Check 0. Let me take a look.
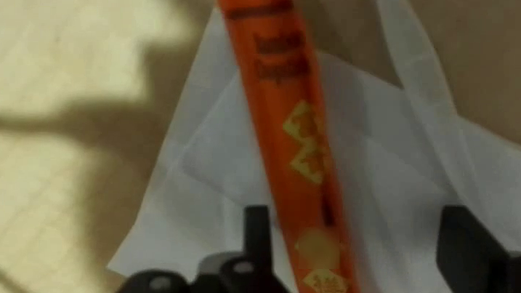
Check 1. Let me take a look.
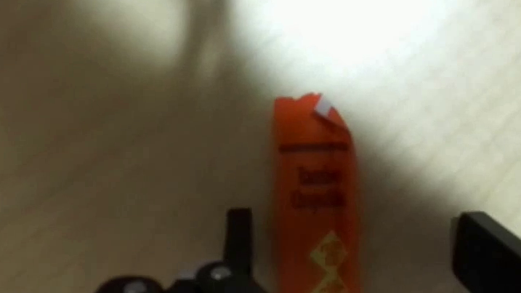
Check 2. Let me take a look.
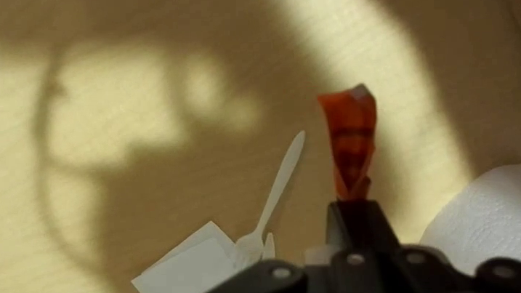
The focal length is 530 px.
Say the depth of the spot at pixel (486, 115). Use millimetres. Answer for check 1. ~164 mm
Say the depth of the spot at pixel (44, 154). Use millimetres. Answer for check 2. ~446 mm
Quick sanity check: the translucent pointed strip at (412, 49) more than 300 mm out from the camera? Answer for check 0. no
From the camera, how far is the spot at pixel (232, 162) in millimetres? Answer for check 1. ~169 mm
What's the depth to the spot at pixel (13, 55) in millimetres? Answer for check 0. ~160 mm
